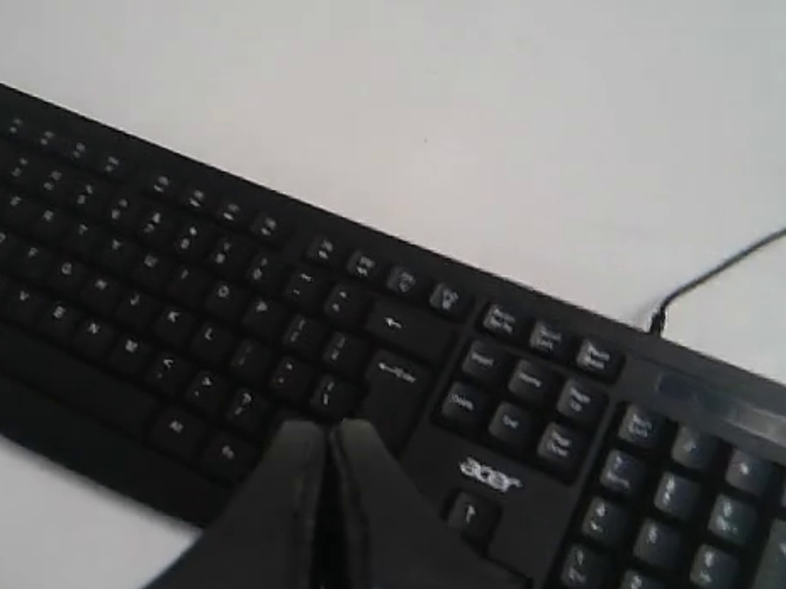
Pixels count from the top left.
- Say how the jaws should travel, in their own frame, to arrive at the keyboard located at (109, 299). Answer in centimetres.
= left: 8.9 / down: 5.7 / forward: 24.3
